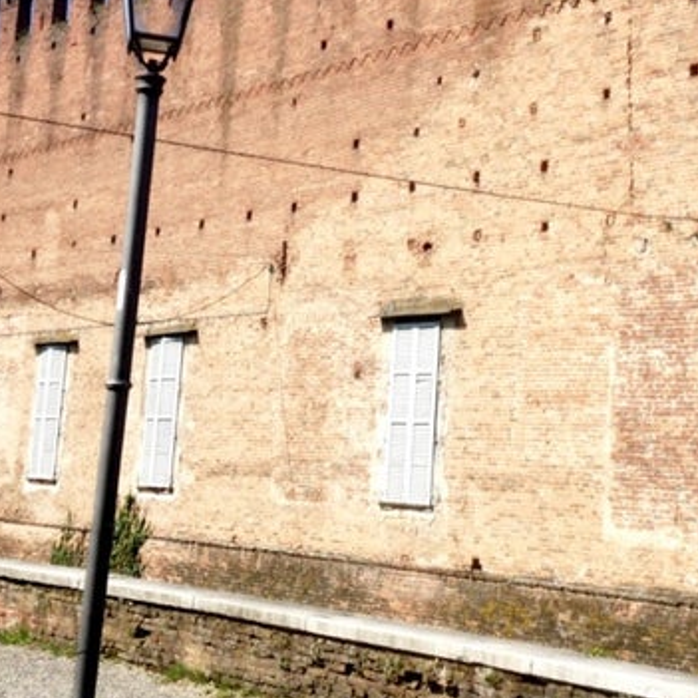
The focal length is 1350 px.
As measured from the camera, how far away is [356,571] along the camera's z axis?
1372 cm

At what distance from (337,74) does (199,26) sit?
2.93 m

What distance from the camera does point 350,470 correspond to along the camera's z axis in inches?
553

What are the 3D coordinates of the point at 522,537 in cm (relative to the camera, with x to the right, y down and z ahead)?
(156, 170, 1228)

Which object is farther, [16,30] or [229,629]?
[16,30]

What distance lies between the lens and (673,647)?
35.9 ft

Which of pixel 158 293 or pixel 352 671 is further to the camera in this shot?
pixel 158 293

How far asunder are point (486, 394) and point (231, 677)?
3432mm

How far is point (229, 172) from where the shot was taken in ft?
53.5

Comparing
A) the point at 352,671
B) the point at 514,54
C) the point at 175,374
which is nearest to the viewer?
the point at 352,671

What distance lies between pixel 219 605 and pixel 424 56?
596cm

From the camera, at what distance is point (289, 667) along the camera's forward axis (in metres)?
11.6

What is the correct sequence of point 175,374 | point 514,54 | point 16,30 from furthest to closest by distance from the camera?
point 16,30, point 175,374, point 514,54

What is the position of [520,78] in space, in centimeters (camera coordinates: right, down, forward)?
(167, -265, 1307)

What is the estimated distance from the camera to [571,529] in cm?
1188

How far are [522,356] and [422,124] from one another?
2933mm

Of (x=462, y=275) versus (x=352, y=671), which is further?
(x=462, y=275)

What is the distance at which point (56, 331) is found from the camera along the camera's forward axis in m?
18.7

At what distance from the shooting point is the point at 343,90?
15.0 metres

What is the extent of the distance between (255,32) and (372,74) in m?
2.34

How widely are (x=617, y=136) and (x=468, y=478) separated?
3.49m

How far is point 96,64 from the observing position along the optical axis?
18.9m

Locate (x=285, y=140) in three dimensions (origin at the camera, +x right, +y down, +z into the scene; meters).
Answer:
(-0.74, -2.41, 15.59)
